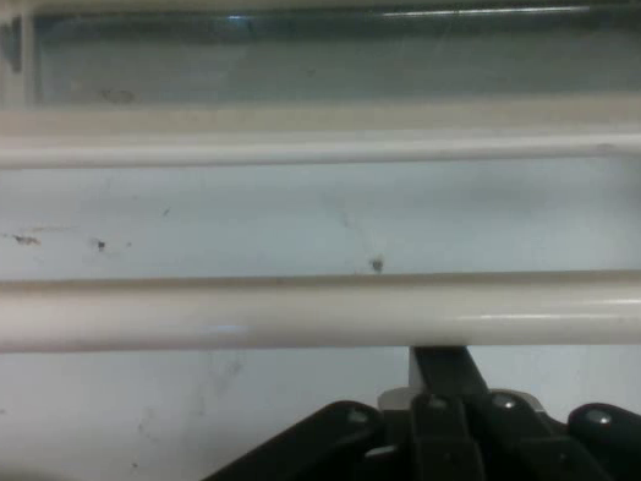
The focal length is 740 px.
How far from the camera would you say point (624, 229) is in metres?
0.353

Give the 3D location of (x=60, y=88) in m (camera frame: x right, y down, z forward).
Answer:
(-0.146, -0.085, 0.419)

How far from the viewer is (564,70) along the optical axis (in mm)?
410

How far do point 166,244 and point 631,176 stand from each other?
231mm

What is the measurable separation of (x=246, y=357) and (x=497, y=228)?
13.5 cm

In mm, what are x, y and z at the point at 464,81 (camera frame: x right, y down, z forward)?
(79, -88, 412)

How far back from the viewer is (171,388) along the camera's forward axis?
0.313 metres

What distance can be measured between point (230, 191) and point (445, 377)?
0.781 feet

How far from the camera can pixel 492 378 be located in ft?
1.025

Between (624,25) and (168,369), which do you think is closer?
(168,369)

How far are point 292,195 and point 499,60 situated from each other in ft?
0.478

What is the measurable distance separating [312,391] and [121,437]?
0.262 ft

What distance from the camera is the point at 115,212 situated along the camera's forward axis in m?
0.367

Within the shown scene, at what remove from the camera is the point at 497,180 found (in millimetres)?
372

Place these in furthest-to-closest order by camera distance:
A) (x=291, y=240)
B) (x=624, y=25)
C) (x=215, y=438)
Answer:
(x=624, y=25), (x=291, y=240), (x=215, y=438)

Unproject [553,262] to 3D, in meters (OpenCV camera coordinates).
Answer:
(0.108, 0.010, 0.344)

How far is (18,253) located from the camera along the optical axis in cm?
35.5

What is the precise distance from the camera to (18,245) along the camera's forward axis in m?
0.357

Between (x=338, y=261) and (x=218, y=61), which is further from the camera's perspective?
(x=218, y=61)

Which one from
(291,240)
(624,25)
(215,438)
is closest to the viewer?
(215,438)

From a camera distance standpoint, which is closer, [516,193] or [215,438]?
[215,438]

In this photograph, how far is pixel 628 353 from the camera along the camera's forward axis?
12.49 inches

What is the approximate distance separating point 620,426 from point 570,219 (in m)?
0.241
